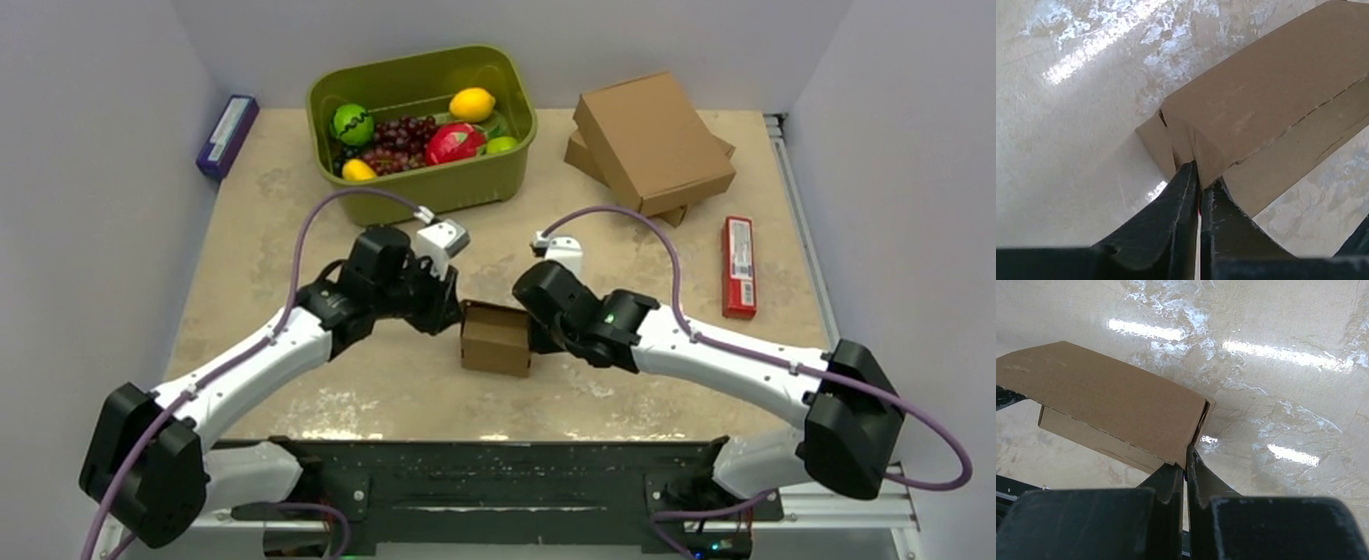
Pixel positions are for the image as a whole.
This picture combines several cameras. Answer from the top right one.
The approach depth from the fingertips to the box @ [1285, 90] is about 0.015 m.
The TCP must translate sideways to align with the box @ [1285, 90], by 0.030 m right.
